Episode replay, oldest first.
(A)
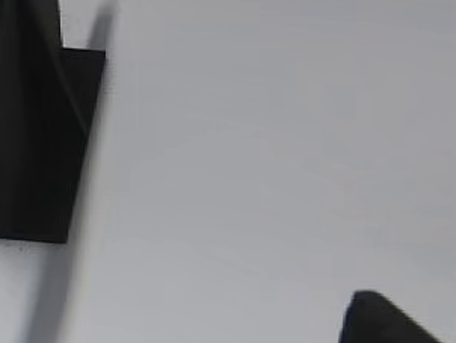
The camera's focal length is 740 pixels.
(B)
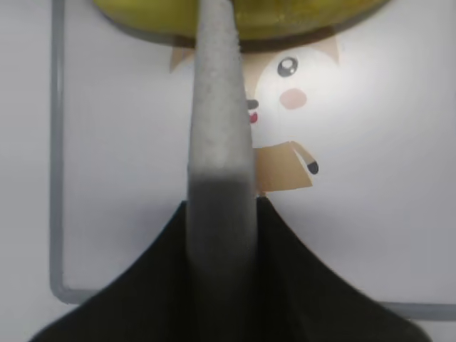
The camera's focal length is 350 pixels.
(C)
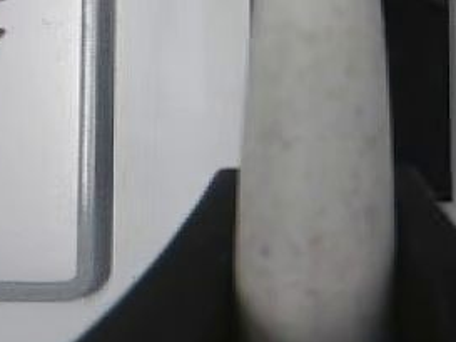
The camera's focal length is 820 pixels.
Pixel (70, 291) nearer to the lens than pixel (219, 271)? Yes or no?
No
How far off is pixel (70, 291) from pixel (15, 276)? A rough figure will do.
2 centimetres
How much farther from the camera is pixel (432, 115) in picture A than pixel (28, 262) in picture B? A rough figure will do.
29 centimetres
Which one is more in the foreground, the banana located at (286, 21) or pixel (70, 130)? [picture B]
The banana located at (286, 21)
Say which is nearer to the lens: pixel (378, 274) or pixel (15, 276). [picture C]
Pixel (378, 274)
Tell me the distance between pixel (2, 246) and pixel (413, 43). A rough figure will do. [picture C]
18 centimetres
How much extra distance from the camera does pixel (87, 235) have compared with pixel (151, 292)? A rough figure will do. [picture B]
13 centimetres
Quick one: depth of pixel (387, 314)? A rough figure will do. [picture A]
11 centimetres
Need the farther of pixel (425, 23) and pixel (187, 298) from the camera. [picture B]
Pixel (425, 23)
